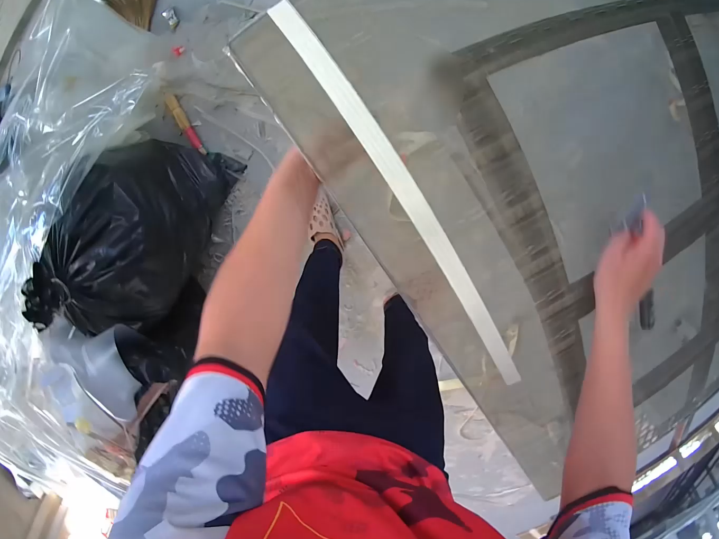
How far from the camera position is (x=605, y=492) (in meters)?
0.203

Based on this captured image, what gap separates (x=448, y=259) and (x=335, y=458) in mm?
334

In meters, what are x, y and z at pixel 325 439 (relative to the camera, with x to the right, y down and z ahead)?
(-0.057, 0.264, 0.456)

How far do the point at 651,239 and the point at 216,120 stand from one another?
1.222 metres

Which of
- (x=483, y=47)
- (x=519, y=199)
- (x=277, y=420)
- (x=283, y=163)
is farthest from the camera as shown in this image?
(x=277, y=420)

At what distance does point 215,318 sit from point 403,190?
0.761ft

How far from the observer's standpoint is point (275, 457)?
0.415 m

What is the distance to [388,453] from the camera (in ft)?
1.491

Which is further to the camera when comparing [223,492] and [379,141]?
[379,141]

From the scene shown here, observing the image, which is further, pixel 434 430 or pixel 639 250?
pixel 434 430

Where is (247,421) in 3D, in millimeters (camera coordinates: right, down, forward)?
(-92, 121, 230)

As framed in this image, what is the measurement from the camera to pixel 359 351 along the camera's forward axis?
1.336 metres

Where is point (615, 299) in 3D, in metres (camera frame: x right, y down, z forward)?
(0.283, 0.032, 0.278)

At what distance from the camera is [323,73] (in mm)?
287

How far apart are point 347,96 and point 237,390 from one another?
0.294 metres

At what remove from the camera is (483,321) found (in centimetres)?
39.1

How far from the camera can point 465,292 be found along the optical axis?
37.5cm

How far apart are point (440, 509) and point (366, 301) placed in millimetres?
983

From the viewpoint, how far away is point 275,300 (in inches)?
13.11

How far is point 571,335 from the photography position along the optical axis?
1.333ft

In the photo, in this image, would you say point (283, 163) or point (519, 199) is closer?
point (519, 199)

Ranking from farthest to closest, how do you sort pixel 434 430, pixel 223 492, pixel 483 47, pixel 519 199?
1. pixel 434 430
2. pixel 519 199
3. pixel 483 47
4. pixel 223 492

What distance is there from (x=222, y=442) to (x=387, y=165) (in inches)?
11.61
